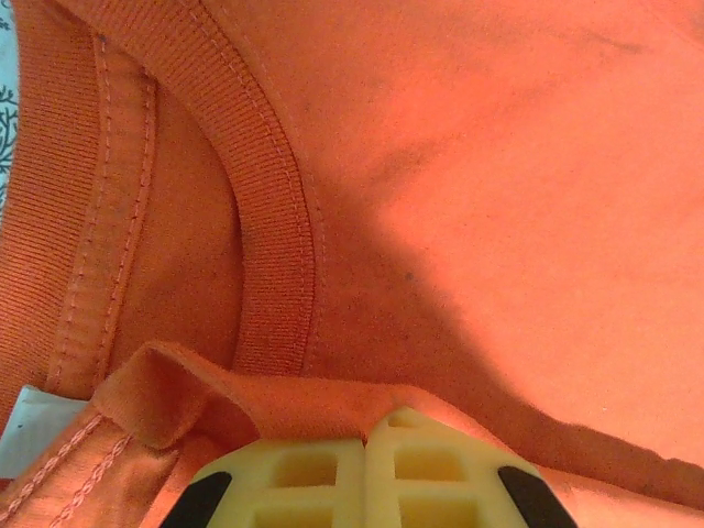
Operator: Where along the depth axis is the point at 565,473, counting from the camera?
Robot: 19.7 cm
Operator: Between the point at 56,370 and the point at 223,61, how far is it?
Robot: 8.5 cm
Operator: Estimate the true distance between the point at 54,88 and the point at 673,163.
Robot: 21.6 cm
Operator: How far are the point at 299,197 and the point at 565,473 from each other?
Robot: 18.1 cm
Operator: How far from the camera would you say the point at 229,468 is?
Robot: 6.5 cm
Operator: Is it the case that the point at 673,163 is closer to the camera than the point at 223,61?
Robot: no
